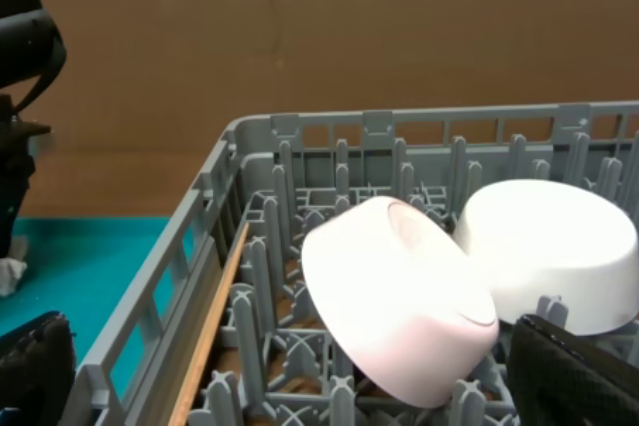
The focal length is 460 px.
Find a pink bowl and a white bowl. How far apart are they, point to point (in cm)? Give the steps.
Pink bowl: at (398, 292), depth ≈ 21.0 cm
White bowl: at (549, 250), depth ≈ 25.1 cm
Offset across the image ≈ 9.4 cm
Depth offset = 25.1 - 21.0 = 4.1 cm
Straight-line distance = √(offset across the image² + depth offset²) = √(9.4² + 4.1²) = 10.3 cm
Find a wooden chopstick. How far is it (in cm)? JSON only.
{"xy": [213, 313], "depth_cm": 32.4}
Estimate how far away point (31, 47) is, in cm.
34.2
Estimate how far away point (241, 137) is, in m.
0.47
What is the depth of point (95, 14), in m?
0.60
